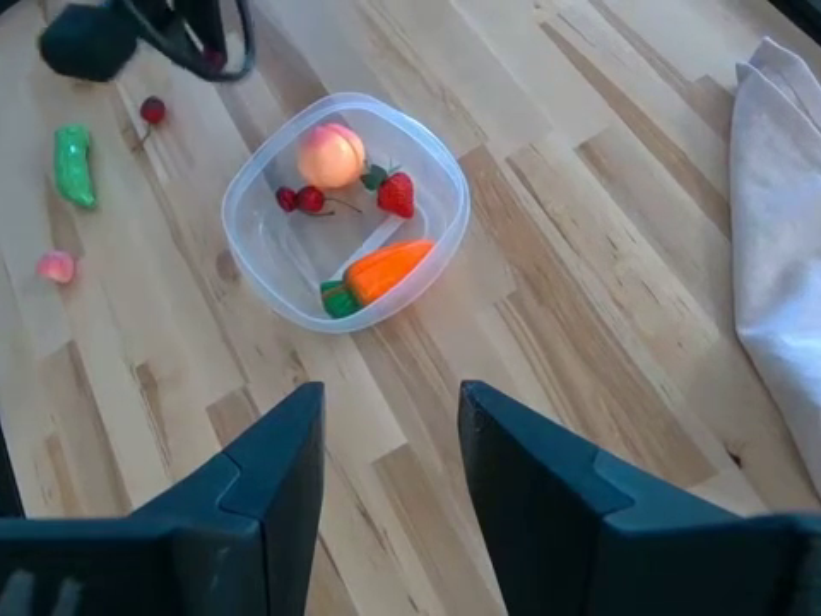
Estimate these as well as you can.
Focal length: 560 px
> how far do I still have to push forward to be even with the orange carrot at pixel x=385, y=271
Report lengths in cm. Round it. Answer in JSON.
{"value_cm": 31}
